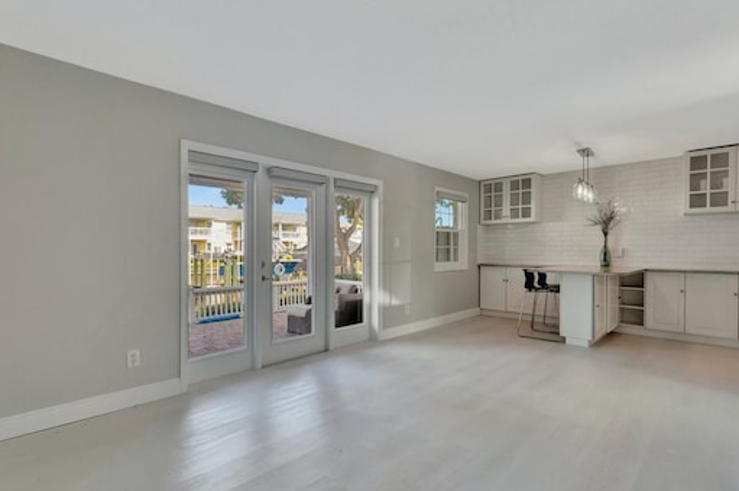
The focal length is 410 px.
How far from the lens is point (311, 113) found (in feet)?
12.2

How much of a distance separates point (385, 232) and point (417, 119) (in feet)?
5.52

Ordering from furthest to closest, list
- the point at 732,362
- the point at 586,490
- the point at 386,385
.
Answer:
the point at 732,362 → the point at 386,385 → the point at 586,490

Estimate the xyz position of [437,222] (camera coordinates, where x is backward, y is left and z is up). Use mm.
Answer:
(-6412, -1025, 356)

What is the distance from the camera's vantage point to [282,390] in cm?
331

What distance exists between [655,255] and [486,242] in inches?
96.4

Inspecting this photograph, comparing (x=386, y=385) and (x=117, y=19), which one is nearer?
(x=117, y=19)

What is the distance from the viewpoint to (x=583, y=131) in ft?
14.5

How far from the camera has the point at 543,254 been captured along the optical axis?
6.99m

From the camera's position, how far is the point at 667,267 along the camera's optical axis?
19.1 feet

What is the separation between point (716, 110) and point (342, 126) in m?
3.34

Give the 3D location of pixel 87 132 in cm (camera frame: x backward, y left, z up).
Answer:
(-273, 198, 79)

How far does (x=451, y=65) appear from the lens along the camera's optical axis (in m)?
2.81

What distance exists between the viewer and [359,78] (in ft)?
9.81

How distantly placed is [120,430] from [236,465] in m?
0.95

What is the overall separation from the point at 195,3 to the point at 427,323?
195 inches

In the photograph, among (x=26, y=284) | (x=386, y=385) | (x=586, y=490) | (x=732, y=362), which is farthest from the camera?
(x=732, y=362)

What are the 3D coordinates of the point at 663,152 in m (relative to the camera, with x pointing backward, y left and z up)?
(-5.46, -3.69, 1.17)

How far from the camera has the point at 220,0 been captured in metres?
2.01

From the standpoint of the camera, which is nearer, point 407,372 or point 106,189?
point 106,189

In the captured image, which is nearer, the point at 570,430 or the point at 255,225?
the point at 570,430

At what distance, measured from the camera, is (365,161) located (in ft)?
16.5

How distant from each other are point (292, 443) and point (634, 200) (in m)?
5.87
